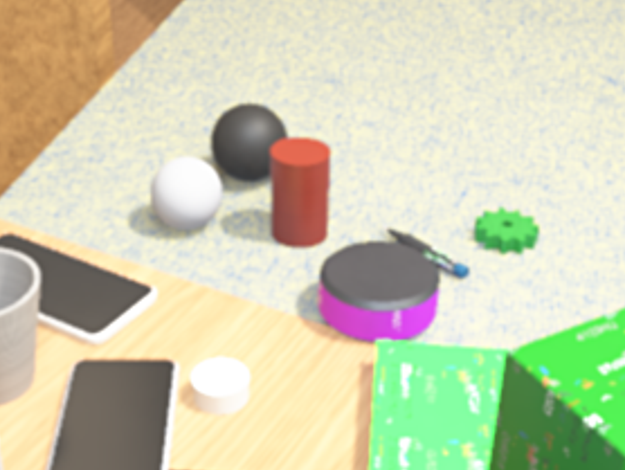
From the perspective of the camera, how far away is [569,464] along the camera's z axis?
40.7cm

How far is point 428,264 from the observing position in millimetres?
777

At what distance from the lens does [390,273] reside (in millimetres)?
767

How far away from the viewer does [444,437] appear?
0.65 meters

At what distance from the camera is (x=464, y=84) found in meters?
1.12
